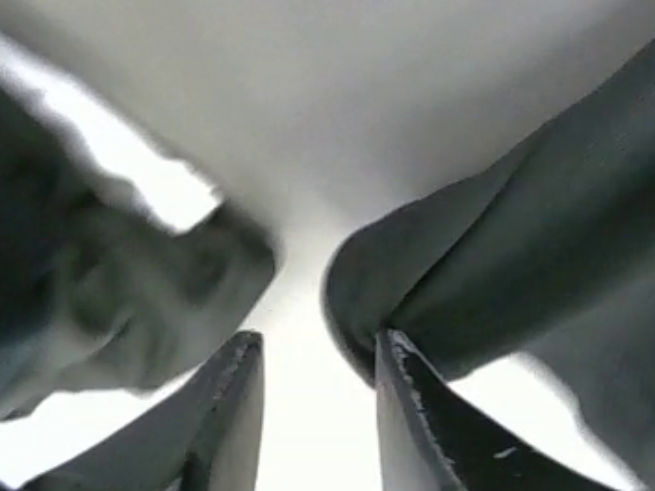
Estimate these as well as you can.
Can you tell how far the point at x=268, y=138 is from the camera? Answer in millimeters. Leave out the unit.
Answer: 160
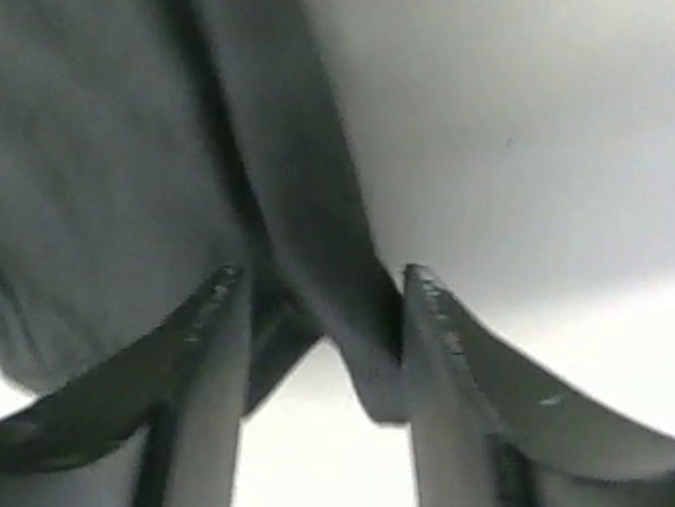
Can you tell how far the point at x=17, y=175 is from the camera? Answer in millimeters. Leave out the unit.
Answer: 164
